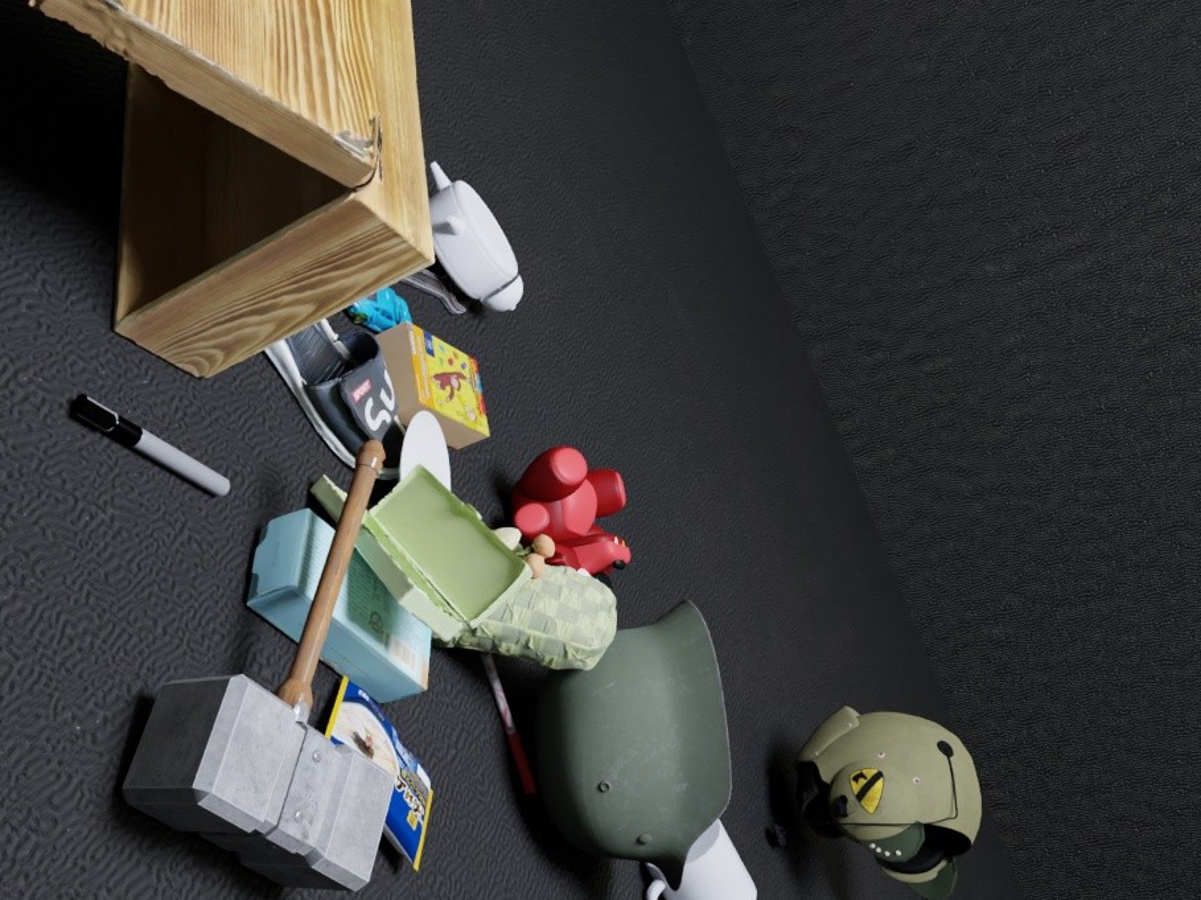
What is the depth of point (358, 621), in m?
0.932
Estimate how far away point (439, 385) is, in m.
1.195
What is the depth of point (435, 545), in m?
0.925
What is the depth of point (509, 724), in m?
1.144
